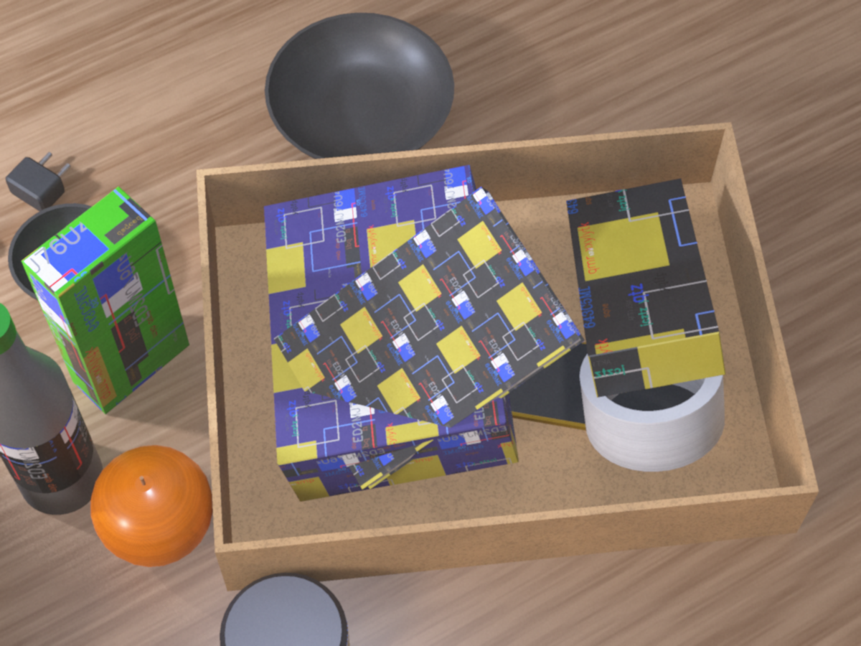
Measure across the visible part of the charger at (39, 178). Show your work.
Physical size ≈ 4.0 cm
Edge pixels: (21, 161), (59, 196)
Size in the image = √((59 - 21)² + (196 - 161)²) = 52 px
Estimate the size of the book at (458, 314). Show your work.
Physical size ≈ 16.4 cm
Edge pixels: (337, 399), (534, 262)
Size in the image = √((534 - 337)² + (399 - 262)²) = 240 px
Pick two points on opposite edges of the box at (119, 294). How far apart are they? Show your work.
Physical size ≈ 10.0 cm
Edge pixels: (56, 343), (166, 259)
Size in the image = √((166 - 56)² + (343 - 259)²) = 138 px
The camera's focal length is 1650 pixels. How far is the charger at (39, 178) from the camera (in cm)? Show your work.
Depth = focal length · physical size / size in the image = 1650 · 4.0 / 52 = 126.9 cm
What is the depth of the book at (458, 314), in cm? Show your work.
Depth = focal length · physical size / size in the image = 1650 · 16.4 / 240 = 112.7 cm
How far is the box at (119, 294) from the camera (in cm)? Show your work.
Depth = focal length · physical size / size in the image = 1650 · 10.0 / 138 = 119.6 cm
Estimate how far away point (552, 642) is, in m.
1.12
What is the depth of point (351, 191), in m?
1.21
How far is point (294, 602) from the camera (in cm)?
109.9
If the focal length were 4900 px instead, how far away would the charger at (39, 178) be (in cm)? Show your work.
Depth = focal length · physical size / size in the image = 4900 · 4.0 / 52 = 376.9 cm
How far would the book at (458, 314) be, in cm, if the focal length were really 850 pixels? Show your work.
Depth = focal length · physical size / size in the image = 850 · 16.4 / 240 = 58.1 cm
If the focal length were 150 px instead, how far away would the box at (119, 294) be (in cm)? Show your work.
Depth = focal length · physical size / size in the image = 150 · 10.0 / 138 = 10.9 cm
